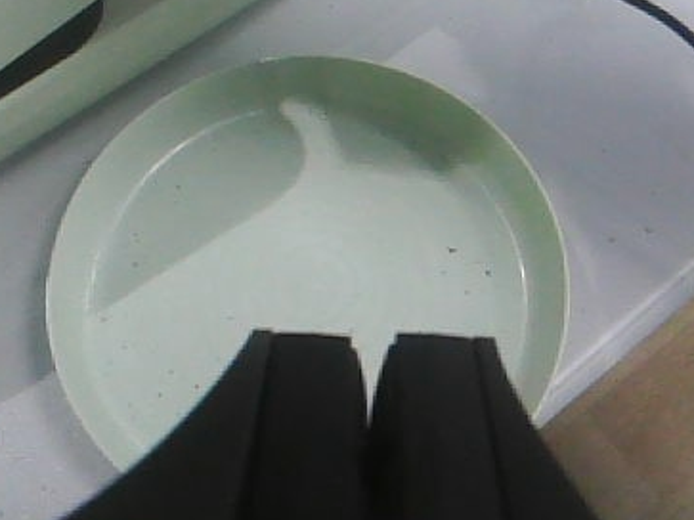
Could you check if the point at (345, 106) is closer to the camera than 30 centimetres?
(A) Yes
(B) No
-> (B)
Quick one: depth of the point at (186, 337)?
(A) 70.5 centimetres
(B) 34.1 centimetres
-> (B)
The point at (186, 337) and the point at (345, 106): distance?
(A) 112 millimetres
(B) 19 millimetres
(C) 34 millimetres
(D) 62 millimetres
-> (A)
